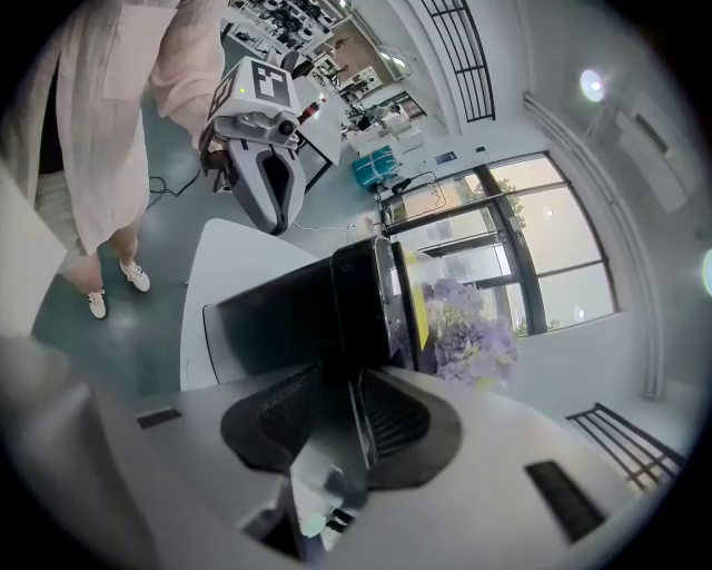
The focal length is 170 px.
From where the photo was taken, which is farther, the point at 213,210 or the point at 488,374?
the point at 213,210

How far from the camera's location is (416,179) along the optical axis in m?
3.317

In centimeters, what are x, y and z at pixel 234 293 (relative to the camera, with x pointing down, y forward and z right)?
(3.0, 43.6, -33.3)

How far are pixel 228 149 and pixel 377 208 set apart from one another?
4017mm

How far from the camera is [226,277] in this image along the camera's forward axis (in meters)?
0.422

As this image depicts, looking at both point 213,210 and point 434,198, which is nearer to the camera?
point 213,210

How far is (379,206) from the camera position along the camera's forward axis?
378.7 centimetres

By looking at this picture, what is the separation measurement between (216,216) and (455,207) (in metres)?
3.844

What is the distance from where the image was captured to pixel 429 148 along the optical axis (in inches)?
121.68

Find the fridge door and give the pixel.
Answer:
(357, 300)

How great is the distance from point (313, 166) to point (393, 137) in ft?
8.994

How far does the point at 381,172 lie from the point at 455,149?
1.920 meters

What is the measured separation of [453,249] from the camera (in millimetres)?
2875

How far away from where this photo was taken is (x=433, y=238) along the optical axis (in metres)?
3.123

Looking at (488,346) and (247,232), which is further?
(247,232)

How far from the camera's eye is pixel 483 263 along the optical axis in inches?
99.69

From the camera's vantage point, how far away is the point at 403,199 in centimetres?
360.0

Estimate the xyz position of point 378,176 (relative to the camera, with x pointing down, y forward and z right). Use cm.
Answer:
(-223.3, 312.9, 64.4)
